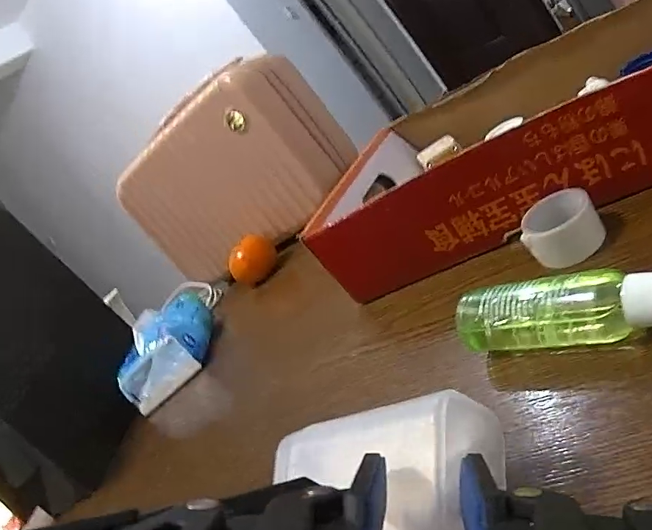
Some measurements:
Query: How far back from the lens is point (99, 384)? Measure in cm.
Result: Roughly 63.1 cm
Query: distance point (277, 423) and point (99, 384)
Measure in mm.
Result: Roughly 369 mm
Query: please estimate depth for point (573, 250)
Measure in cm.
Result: Roughly 26.8 cm
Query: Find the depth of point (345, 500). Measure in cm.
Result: Roughly 9.9 cm
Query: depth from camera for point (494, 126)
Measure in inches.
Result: Roughly 20.0 in
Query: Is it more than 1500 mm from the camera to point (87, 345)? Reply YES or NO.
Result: NO
